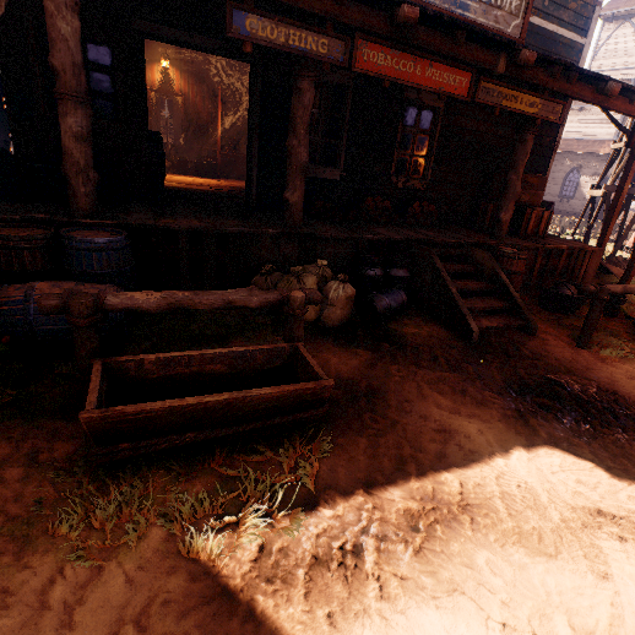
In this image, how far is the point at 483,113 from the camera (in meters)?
7.98

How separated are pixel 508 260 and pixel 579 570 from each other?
5044 mm

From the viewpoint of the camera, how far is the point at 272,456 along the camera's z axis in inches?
103

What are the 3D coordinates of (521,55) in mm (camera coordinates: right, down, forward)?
(2821, -3586, 5296)

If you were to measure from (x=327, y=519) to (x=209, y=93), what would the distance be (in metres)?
14.0

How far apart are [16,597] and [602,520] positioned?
3.29 meters

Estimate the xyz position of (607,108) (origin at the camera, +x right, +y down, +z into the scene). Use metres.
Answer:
(5.07, -3.63, 6.59)

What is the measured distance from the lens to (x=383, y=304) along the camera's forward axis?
5163 mm

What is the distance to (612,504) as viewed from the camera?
102 inches

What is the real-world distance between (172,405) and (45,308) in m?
1.12

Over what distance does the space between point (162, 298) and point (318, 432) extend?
5.05ft

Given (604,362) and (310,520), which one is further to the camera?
(604,362)

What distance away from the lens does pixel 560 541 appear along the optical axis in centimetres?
227

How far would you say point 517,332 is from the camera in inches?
221

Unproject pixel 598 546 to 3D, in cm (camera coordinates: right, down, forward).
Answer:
(173, 141, 226)

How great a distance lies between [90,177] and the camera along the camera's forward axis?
4.48 meters

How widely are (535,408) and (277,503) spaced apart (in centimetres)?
275

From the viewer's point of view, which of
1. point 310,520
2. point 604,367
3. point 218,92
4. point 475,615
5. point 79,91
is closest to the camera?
point 475,615

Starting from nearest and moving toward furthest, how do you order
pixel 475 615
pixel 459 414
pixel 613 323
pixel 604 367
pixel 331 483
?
pixel 475 615 → pixel 331 483 → pixel 459 414 → pixel 604 367 → pixel 613 323

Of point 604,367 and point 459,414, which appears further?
point 604,367

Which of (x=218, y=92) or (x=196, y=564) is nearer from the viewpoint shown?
(x=196, y=564)

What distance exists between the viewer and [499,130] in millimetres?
8283

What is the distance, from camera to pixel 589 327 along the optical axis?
202 inches
